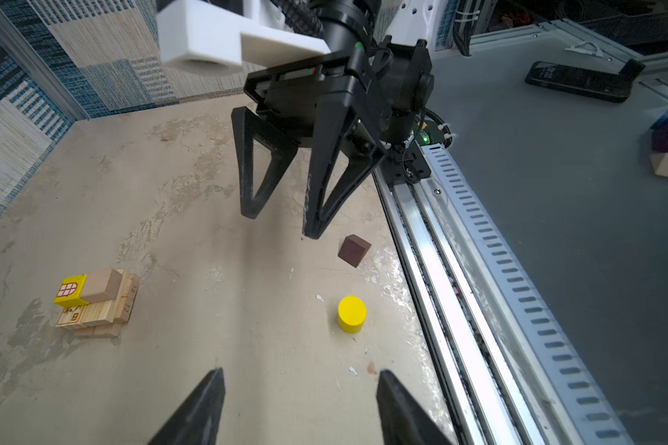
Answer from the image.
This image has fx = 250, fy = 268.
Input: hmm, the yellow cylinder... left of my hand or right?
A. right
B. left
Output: A
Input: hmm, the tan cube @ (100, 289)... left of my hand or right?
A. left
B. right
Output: A
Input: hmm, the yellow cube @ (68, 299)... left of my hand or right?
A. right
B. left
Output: B
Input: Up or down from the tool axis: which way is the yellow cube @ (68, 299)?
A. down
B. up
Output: A
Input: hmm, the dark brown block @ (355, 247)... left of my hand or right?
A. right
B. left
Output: A
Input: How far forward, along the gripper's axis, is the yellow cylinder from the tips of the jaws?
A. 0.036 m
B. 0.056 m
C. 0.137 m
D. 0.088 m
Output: C
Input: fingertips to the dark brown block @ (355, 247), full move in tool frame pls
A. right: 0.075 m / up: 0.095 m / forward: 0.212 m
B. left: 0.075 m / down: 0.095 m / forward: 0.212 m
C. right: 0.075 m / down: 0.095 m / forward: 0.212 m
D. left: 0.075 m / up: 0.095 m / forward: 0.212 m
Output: C
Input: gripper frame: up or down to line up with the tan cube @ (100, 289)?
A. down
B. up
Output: A
